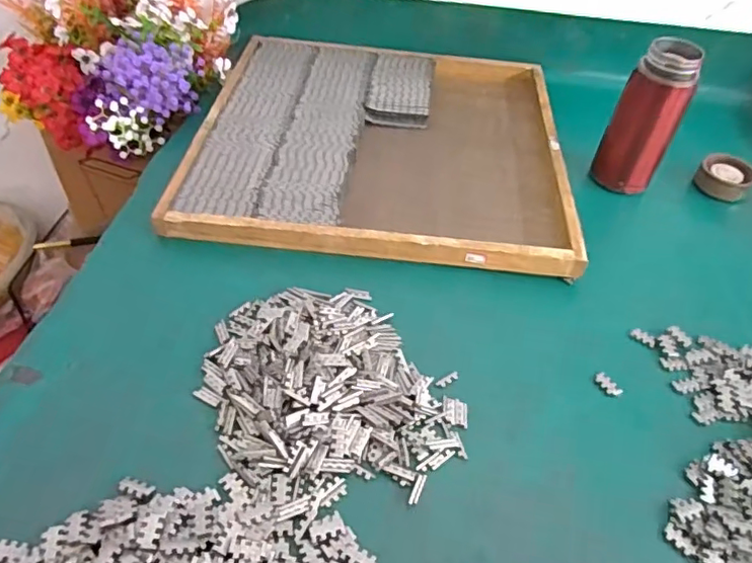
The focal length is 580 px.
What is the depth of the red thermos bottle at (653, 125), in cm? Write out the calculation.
Edges: (683, 39), (610, 191)
Real span: about 17.8 cm
Span in the image = sqrt((683 - 610)^2 + (191 - 39)^2) = 169 px
Distance from the camera = focal length * real span / span in the image = 580 * 17.8 / 169 = 61.1 cm
